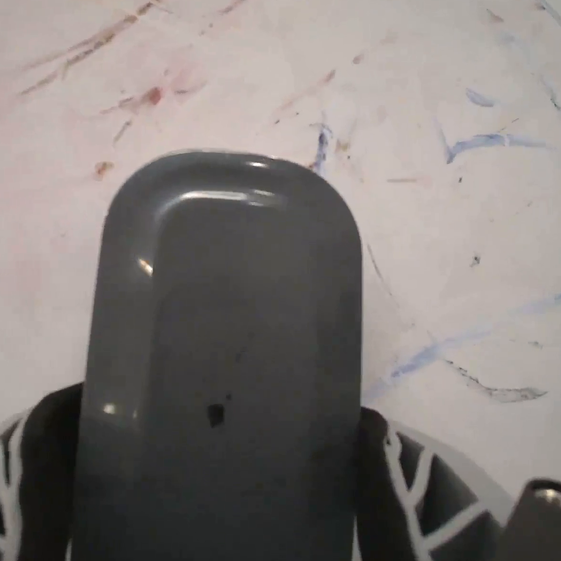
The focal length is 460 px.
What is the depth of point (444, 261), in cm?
13.1
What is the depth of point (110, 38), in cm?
12.6
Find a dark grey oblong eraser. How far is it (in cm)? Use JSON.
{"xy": [223, 374], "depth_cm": 9.2}
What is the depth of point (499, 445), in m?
0.125
